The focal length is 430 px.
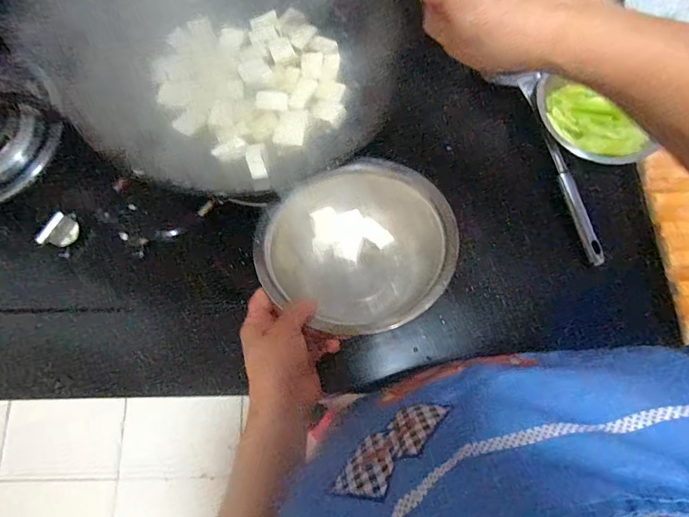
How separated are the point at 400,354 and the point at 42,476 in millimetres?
1441

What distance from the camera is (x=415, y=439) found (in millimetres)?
235

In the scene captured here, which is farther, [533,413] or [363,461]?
[363,461]

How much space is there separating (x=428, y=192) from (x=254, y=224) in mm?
176

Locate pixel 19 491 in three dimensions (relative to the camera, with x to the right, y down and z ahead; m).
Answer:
(-0.976, 0.701, 1.296)

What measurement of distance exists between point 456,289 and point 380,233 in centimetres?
12.7

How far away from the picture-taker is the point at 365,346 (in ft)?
1.693

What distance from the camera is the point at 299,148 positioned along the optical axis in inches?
18.54

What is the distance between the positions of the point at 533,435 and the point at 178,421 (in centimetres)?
135.0

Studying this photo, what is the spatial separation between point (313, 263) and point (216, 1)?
340mm

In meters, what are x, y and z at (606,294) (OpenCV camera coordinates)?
(0.316, 0.044, 0.519)

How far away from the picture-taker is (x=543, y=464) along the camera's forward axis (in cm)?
18.3

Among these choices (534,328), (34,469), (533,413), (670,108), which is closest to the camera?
(533,413)

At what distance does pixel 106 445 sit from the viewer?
1.536 m

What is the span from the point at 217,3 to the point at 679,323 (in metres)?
0.663

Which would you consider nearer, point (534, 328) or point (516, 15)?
point (516, 15)

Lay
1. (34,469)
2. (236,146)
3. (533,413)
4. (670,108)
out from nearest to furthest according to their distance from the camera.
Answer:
(533,413) < (670,108) < (236,146) < (34,469)

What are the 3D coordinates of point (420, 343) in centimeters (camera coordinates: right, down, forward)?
(9.1, 10.1, 51.3)

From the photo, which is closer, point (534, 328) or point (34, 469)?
point (534, 328)

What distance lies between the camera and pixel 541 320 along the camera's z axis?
0.533 metres

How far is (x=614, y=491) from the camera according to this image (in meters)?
0.165

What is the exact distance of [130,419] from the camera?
125.7 cm

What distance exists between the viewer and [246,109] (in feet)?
1.603
